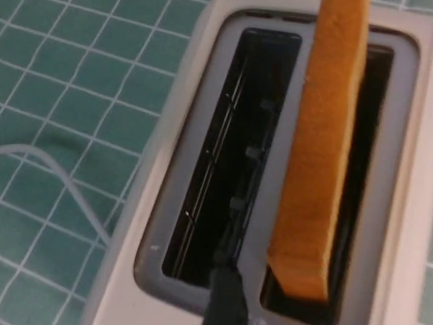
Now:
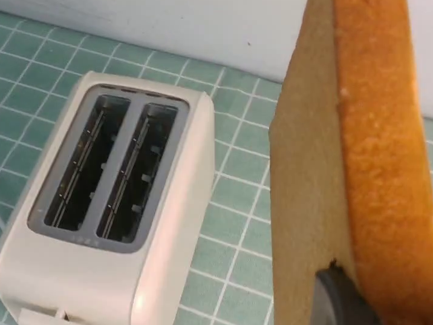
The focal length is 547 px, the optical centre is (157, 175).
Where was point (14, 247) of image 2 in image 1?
[111, 320]
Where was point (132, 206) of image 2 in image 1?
hidden
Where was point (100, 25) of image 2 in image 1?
out of view
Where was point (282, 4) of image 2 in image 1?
out of view
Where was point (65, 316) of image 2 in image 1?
out of view
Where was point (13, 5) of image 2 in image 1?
out of view
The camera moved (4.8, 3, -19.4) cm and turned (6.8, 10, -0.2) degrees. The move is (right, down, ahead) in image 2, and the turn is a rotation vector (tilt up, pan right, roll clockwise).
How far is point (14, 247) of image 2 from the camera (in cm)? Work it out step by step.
In image 1: (111, 320)
Lens distortion: small
With the camera's turn undone = (111, 320) rotated by (-6.8, -10, 0.2) degrees = (8, 398)
Shift in y = 398 - 247 = 151 px
Pixels from centre = 398 - 175 = 223 px
Depth = (focal length × move down - pixels from centre × move ahead) / shift = (547 × 3 - 223 × (-19.4)) / 151 = (1641 - (-4326.2)) / 151 = 5967.2 / 151 = 39.5 cm
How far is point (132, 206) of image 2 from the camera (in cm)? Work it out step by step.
In image 1: hidden, so can't triangulate
Estimated depth ≈ 41.2 cm
